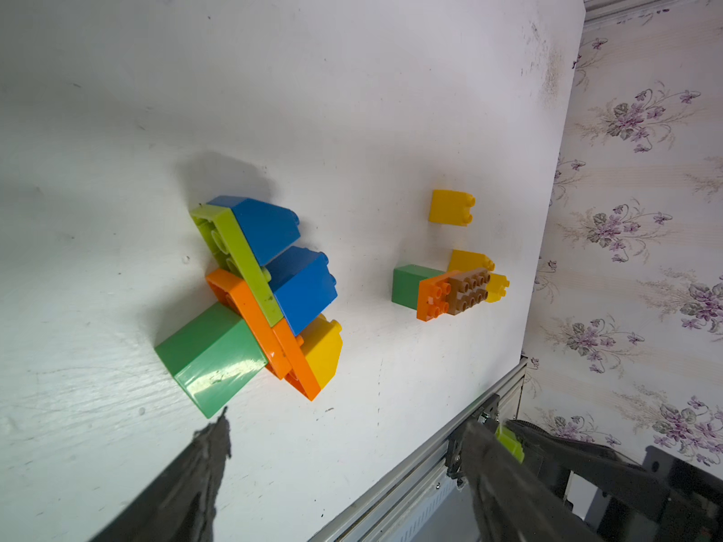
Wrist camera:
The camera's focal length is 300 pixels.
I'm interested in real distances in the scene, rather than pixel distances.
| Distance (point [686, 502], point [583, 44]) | 31.6 inches |
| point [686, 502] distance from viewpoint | 7.5 inches |
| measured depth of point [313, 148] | 7.9 inches |
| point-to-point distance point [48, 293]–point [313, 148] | 6.0 inches |
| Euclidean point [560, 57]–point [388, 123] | 20.3 inches |
